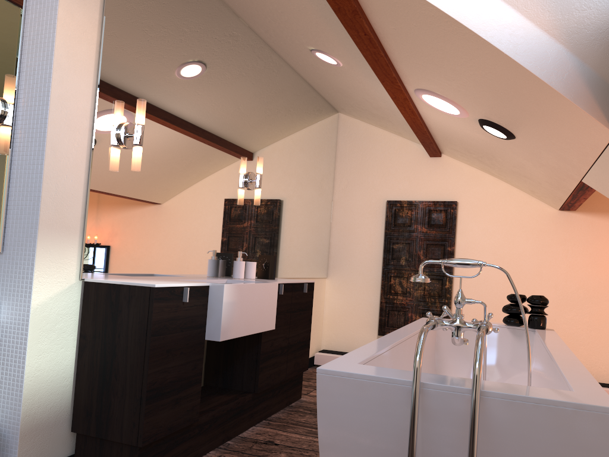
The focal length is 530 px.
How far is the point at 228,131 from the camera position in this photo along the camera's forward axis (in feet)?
10.8

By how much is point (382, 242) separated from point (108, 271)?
10.3 ft

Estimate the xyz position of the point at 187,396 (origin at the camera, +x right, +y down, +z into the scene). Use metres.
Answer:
(-0.53, 0.66, 2.38)

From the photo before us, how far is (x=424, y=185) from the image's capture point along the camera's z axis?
4.95 meters

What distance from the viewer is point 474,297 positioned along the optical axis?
186 inches

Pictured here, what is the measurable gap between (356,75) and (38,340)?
99.0 inches

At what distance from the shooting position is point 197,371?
8.03ft

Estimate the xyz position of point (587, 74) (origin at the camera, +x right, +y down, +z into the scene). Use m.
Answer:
(1.12, -0.69, 2.08)

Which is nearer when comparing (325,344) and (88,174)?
(88,174)

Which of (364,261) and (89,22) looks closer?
(89,22)

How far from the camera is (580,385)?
157 centimetres

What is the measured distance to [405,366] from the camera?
2.47m

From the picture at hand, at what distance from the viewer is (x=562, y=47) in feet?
6.74

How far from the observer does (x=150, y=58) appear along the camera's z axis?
2584 mm

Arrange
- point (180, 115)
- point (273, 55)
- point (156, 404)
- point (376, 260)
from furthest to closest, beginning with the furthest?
1. point (376, 260)
2. point (273, 55)
3. point (180, 115)
4. point (156, 404)

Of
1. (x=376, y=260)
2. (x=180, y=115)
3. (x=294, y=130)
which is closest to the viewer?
(x=180, y=115)

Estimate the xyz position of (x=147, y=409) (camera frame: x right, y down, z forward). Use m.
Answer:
(-0.63, 0.64, 2.12)

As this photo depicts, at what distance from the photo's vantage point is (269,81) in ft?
12.5

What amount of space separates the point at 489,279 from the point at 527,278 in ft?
1.04

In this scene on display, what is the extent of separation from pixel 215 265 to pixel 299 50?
1570mm

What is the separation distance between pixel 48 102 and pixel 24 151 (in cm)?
21

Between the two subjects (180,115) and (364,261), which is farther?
(364,261)

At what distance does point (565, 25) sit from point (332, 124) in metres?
3.25
